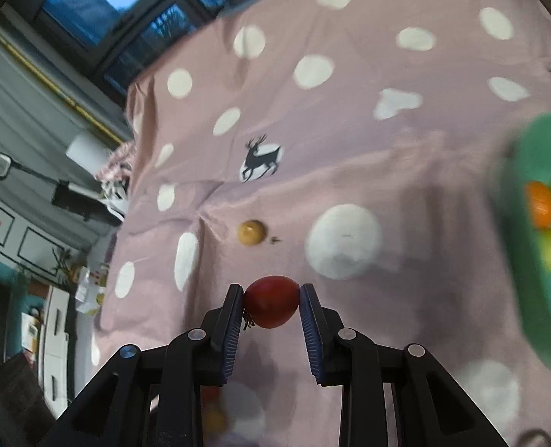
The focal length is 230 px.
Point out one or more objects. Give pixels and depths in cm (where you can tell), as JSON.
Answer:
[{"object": "red cherry tomato", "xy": [271, 302], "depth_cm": 10.8}, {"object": "green bowl", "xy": [532, 274]}, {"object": "orange fruit", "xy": [540, 204]}, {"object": "yellow fruit", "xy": [251, 232], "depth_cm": 23.7}, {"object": "pink dotted cloth", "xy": [369, 160], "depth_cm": 19.4}]

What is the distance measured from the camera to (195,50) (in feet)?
1.260

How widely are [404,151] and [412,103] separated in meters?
0.087

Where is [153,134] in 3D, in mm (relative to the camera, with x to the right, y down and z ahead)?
(-310, -229, 510)

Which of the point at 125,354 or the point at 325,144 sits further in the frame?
the point at 325,144

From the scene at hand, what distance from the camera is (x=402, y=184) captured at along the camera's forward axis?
185 millimetres

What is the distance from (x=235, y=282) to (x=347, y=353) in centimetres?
18.4

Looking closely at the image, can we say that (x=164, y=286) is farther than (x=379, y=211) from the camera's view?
Yes

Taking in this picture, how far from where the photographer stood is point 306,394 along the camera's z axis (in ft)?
0.484

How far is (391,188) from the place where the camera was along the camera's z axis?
191 millimetres

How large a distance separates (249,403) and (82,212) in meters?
1.333

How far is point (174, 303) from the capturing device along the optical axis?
0.257 metres

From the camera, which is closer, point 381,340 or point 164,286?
point 381,340

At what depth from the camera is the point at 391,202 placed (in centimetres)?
19.0

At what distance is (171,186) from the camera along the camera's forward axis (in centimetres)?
38.7

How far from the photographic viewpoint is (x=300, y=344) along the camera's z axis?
174 mm

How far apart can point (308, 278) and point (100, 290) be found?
3.174 feet

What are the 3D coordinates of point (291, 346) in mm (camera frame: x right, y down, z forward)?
(14, 103, 177)
